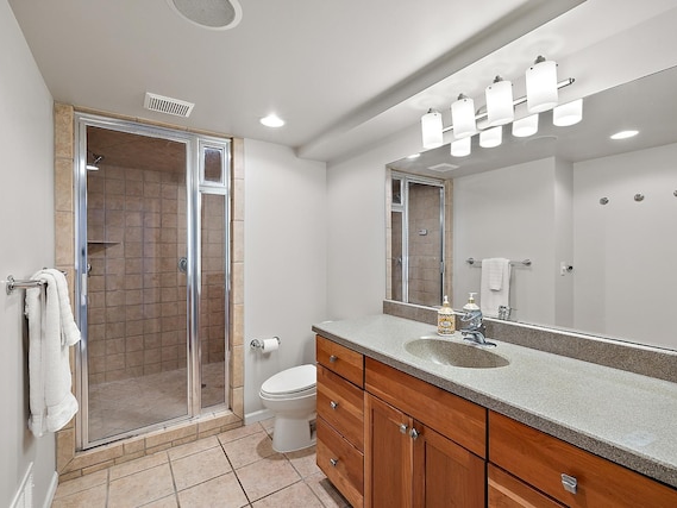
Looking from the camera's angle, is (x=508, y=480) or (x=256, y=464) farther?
(x=256, y=464)

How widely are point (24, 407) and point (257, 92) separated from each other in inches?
71.4

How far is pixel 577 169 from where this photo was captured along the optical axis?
1.40 m

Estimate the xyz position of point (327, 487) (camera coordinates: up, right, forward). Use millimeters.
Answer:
(-1338, -57, 1930)

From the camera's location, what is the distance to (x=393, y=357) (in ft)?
4.53

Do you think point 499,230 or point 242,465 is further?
point 242,465

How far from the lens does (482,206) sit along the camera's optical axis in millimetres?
1819

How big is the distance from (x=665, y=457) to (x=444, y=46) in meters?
1.52

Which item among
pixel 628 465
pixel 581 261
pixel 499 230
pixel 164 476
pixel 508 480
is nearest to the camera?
pixel 628 465

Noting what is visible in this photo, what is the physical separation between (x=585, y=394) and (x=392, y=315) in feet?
4.41

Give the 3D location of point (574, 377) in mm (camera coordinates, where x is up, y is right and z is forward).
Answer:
(-426, 813, 1130)

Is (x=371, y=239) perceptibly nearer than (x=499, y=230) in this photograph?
No

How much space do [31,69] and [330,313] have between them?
2.37m

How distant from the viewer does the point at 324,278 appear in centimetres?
303

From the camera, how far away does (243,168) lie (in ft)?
8.64

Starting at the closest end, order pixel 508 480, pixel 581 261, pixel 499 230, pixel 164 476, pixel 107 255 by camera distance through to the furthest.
1. pixel 508 480
2. pixel 581 261
3. pixel 499 230
4. pixel 164 476
5. pixel 107 255

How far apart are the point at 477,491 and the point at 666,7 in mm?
1669

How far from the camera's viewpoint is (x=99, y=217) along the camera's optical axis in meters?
2.32

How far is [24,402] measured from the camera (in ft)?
4.72

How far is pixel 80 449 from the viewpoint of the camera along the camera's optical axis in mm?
2175

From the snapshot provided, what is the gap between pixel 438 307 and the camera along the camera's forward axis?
2.02 metres

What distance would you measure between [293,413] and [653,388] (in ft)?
6.20

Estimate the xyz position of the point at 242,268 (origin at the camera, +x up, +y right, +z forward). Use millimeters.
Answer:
(-110, -741, 2627)
